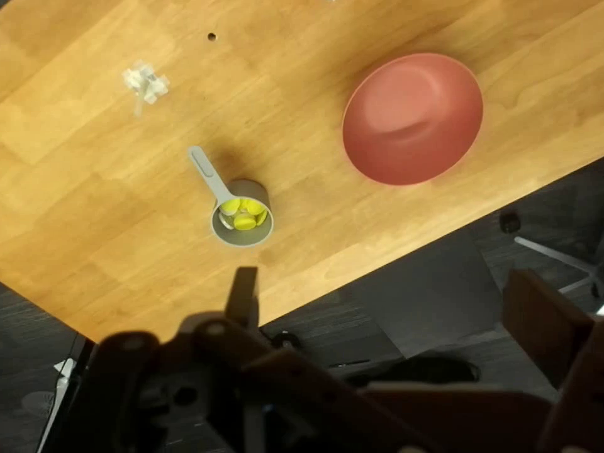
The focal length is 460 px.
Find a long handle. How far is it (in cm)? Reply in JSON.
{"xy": [197, 156], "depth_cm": 56.6}
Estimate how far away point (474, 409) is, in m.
0.090
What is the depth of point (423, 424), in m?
0.084
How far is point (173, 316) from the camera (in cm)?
82.1
